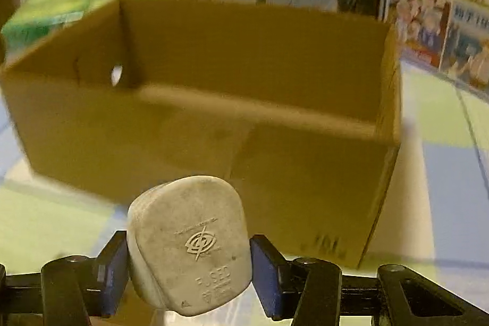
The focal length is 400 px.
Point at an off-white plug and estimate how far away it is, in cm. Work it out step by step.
Position in the image: (186, 231)
Opposite edges: (175, 180), (200, 313)
Size in pixels = √((200 - 175)² + (313 - 180)²) = 135 px
Physical size ≈ 4.4 cm
Depth = focal length · physical size / size in pixels = 400 · 4.4 / 135 = 13.0 cm
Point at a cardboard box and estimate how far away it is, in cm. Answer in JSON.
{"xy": [278, 102], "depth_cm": 46.8}
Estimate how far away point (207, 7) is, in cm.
43.0
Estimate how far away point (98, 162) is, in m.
0.334
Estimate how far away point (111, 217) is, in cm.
35.6
